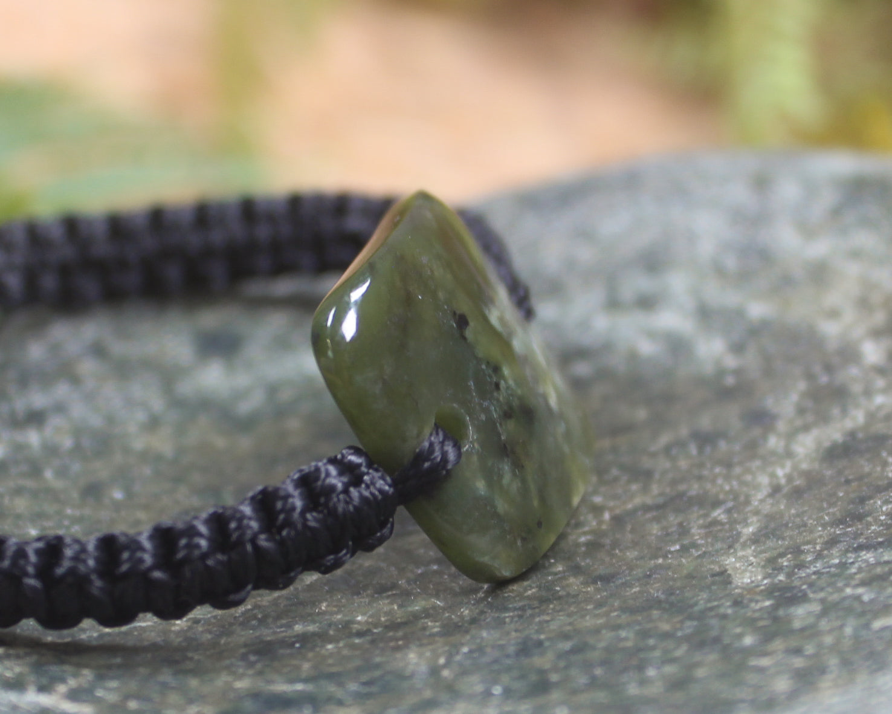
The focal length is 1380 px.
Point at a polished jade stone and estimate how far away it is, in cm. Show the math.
Pixel: (457, 383)
Edge pixels: (376, 230), (537, 560)
Size in pixels = sqrt((537 - 376)^2 + (560 - 230)^2) = 367 px
True size ≈ 2.4 cm
Distance from the camera = focal length * true size / size in pixels = 1380 * 2.4 / 367 = 9.0 cm
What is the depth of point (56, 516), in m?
0.10
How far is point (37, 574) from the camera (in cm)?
8.6
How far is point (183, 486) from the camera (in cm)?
11.0
